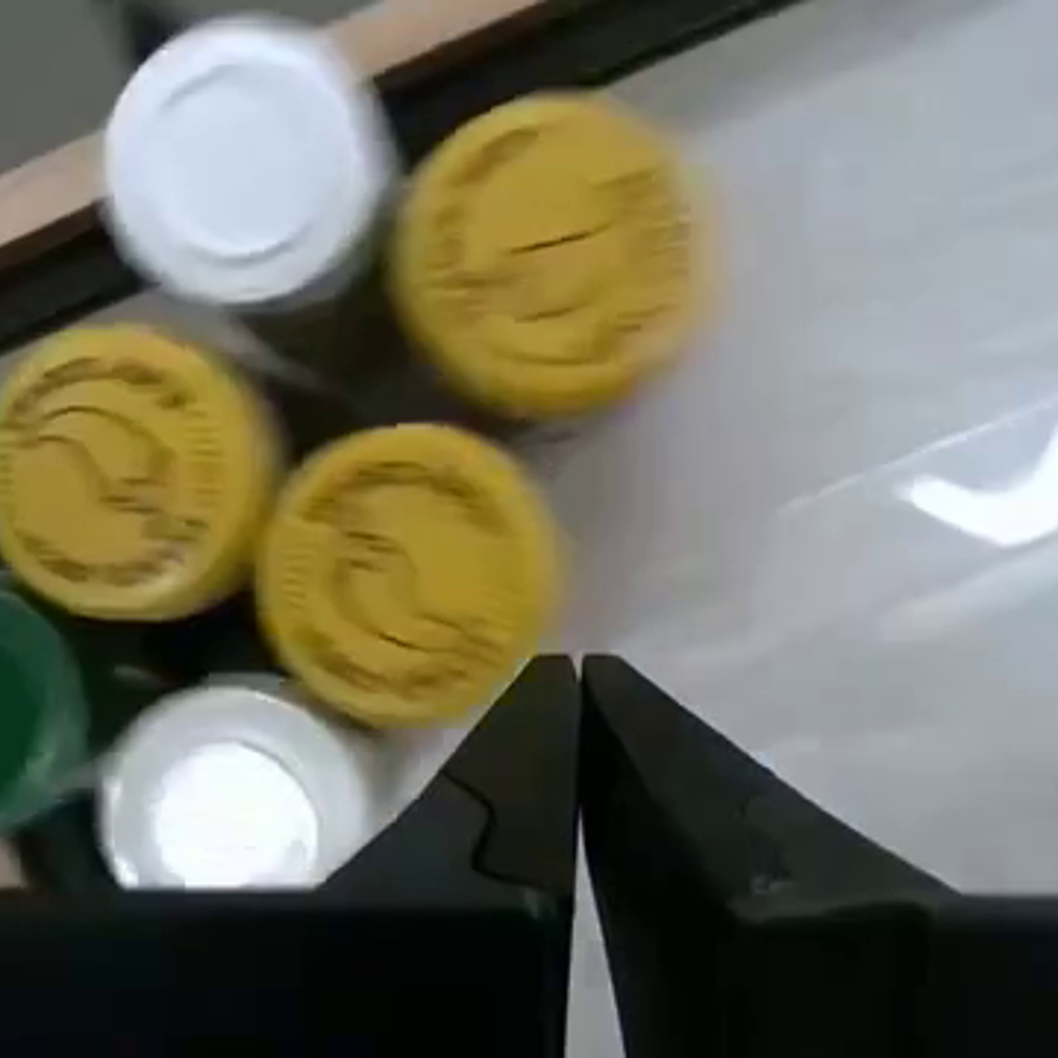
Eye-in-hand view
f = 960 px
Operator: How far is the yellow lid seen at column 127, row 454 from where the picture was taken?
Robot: About 15.1 cm
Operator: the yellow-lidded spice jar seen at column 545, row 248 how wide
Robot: About 4.9 cm
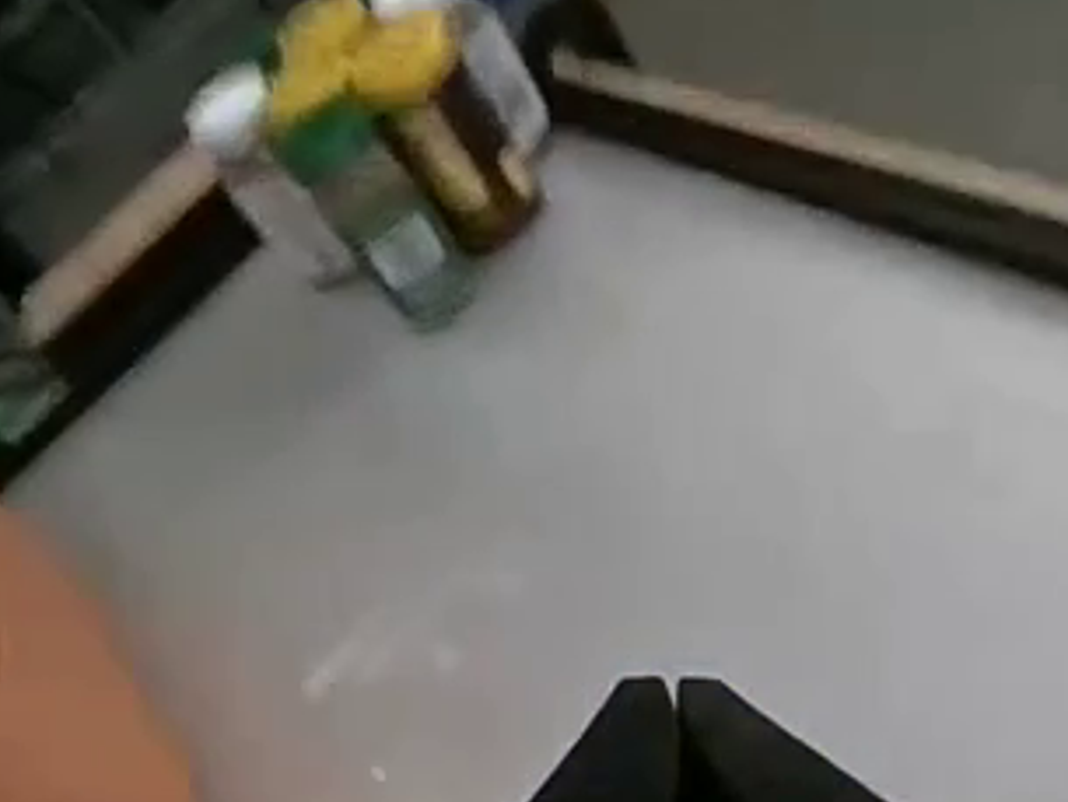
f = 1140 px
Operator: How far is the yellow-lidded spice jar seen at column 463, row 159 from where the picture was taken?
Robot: About 53.6 cm
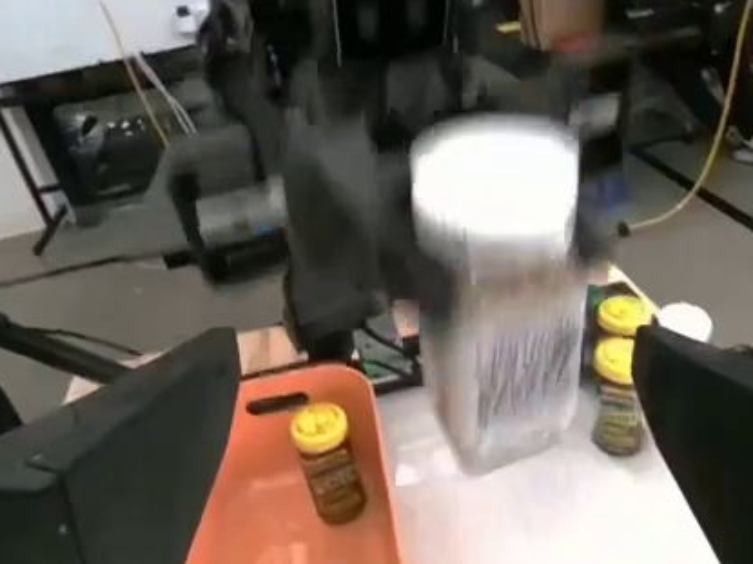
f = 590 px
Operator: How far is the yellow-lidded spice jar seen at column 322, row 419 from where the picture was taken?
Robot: About 50.3 cm
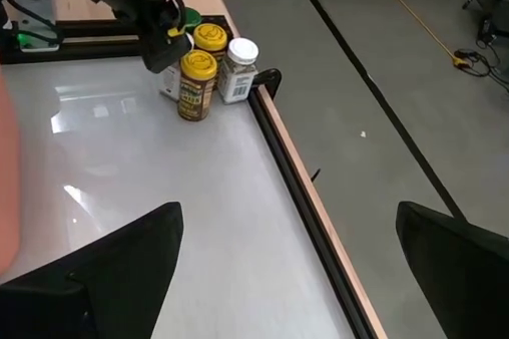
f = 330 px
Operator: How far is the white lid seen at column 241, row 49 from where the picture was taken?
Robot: About 48.6 cm
